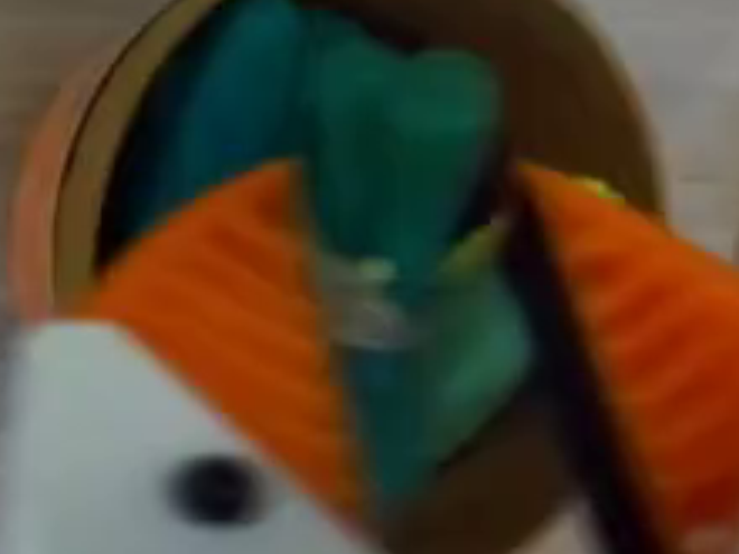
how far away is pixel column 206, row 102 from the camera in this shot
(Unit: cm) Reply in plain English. Looking through the camera, pixel column 206, row 102 is about 24 centimeters away.
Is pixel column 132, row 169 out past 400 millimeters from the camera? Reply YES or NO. NO
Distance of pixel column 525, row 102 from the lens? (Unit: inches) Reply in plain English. In camera coordinates, pixel column 525, row 102 has a depth of 12 inches.
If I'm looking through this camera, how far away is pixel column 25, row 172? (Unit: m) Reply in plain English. The distance from the camera to pixel column 25, row 172 is 0.31 meters.
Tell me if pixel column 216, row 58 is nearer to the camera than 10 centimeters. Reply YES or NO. NO
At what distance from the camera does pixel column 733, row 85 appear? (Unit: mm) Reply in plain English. The range from the camera to pixel column 733, row 85 is 436 millimeters.
